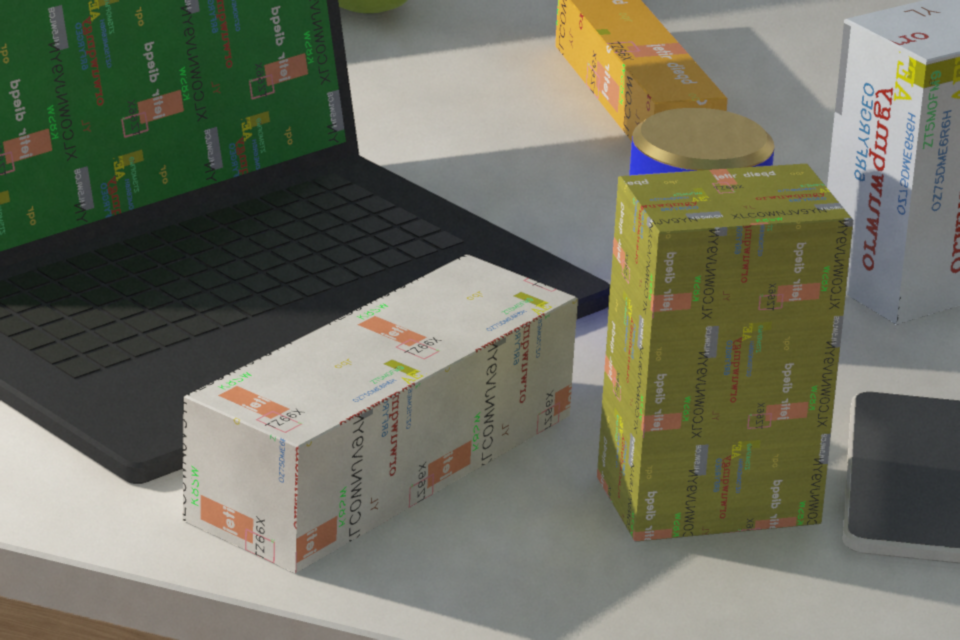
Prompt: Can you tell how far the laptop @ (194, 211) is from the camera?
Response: 193 cm

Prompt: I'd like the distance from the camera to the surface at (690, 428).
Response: 163 cm

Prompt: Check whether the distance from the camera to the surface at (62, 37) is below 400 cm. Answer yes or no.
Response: yes

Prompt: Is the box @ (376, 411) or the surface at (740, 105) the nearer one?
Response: the box @ (376, 411)

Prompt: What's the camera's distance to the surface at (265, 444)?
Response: 159 cm

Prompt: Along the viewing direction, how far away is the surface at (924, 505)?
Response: 168 cm

